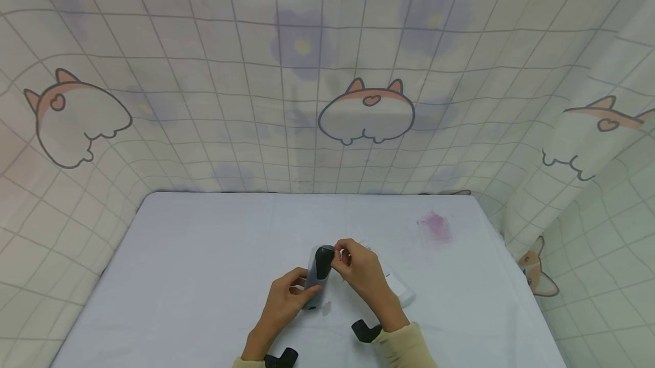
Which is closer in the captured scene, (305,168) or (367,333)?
(367,333)

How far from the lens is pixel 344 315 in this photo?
1.859ft

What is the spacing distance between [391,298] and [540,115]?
0.602m

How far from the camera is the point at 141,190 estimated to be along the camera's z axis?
2.393ft

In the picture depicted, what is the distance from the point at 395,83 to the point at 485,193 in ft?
1.825

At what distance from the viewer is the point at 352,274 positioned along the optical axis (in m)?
0.470

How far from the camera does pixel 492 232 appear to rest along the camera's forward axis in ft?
2.376

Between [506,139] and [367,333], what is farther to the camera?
[506,139]

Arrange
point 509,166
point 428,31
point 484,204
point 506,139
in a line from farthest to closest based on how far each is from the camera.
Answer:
point 484,204, point 509,166, point 506,139, point 428,31

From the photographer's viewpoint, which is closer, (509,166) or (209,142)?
(209,142)

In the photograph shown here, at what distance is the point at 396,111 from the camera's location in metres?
0.544

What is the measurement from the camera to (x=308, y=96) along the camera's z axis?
1.668 ft

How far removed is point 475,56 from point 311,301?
1.984 feet

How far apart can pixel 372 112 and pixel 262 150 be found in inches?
11.36

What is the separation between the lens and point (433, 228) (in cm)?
72.9

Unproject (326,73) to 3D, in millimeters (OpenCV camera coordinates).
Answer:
(-3, -229, 475)

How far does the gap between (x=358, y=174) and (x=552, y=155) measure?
0.450m

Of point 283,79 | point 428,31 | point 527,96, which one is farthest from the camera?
point 527,96

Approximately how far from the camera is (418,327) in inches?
17.37

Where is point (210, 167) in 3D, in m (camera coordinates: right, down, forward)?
(-0.323, -0.051, 0.700)

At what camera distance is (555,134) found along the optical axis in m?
0.576

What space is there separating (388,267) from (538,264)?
45.9 centimetres

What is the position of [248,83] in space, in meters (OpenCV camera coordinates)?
(-0.155, -0.216, 0.494)
